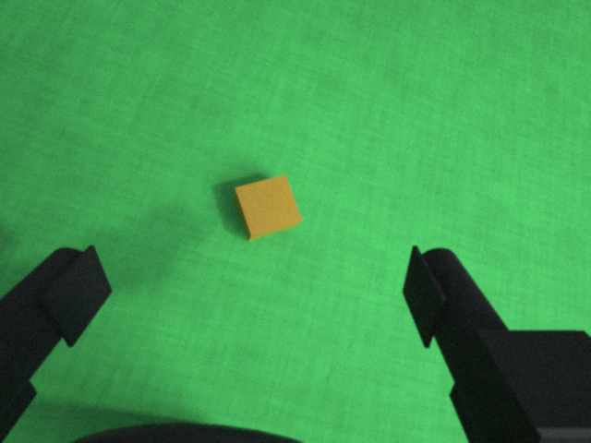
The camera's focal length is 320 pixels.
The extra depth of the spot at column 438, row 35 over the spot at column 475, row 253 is 0.044m.
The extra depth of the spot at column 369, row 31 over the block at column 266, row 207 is 0.081m.
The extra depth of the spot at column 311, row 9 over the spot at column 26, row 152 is 0.077m.
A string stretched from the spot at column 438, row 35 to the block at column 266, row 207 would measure 0.249m.
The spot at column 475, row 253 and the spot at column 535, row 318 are 0.072m apart.
